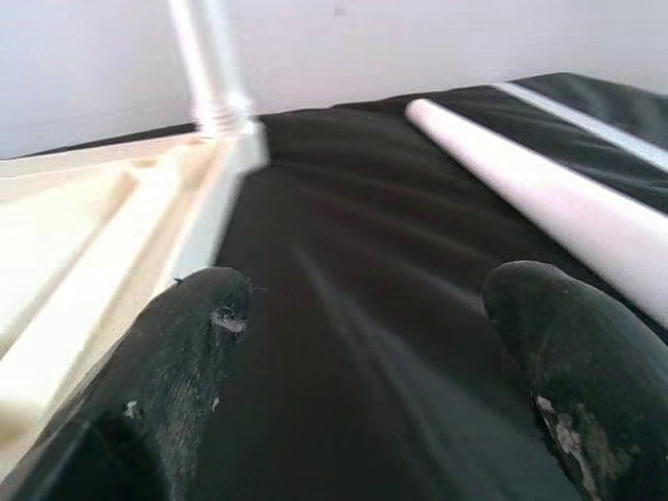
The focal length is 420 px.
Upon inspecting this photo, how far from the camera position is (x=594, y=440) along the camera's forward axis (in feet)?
0.21

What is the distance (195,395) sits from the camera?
0.233 ft

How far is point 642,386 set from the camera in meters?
0.06

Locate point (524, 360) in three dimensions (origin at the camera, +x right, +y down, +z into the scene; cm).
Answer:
(3.8, 2.3, 8.5)

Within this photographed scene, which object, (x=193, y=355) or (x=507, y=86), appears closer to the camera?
(x=193, y=355)

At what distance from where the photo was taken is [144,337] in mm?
66

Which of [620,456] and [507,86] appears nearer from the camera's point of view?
[620,456]

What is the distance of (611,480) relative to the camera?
0.202 ft

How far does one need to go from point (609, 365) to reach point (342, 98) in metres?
0.51

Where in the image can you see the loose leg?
[543, 199]

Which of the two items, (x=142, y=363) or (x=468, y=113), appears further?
(x=468, y=113)

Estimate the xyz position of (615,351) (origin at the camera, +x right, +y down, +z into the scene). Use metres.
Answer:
(0.042, 0.016, 0.063)

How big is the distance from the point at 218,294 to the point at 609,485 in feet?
0.24

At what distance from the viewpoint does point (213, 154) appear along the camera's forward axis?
0.33 m

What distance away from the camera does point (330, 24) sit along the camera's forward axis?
0.49 metres

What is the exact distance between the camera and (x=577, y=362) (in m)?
0.07
